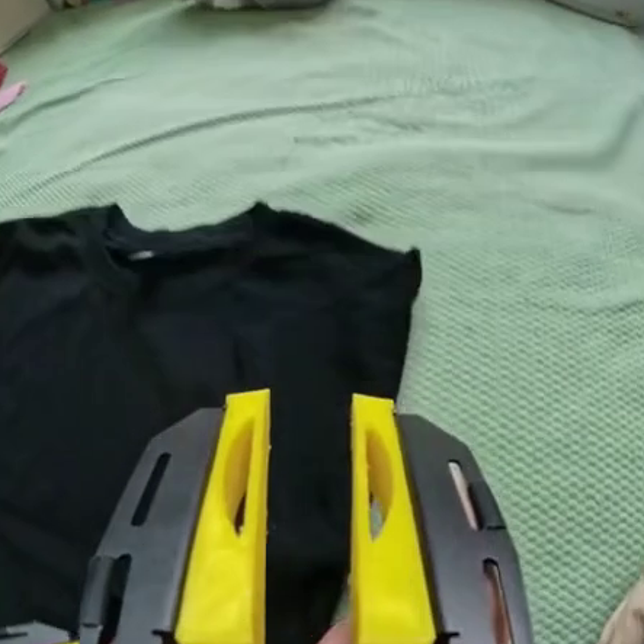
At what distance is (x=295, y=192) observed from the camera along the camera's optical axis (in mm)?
360

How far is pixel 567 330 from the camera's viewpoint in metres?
0.261

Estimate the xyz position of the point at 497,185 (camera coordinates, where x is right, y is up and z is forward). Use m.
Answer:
(0.157, 0.129, 0.346)

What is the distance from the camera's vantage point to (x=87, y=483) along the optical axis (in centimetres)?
24.0

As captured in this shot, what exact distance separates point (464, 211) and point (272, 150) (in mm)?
201

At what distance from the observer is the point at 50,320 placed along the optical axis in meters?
0.316

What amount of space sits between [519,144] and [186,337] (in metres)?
0.373

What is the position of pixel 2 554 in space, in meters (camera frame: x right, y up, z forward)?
(-0.248, -0.162, 0.215)

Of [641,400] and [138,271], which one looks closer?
[641,400]

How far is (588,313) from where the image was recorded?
268 millimetres

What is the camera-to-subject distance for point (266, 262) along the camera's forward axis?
31.3cm

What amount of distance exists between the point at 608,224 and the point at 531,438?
231 mm

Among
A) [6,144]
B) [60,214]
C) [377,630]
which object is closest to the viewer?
[377,630]

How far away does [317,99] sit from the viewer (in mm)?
472

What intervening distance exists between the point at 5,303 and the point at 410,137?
440 millimetres

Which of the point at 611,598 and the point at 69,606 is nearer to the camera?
the point at 611,598

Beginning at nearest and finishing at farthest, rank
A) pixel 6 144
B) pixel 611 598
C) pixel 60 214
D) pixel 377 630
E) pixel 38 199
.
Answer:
pixel 377 630
pixel 611 598
pixel 60 214
pixel 38 199
pixel 6 144

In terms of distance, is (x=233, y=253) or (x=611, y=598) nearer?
(x=611, y=598)

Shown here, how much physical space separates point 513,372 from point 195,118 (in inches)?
17.83

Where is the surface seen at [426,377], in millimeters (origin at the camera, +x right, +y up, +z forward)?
(67, -34, 254)

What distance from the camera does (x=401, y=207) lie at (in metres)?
0.339

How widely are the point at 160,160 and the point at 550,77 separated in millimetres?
531

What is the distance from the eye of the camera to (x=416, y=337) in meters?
0.271
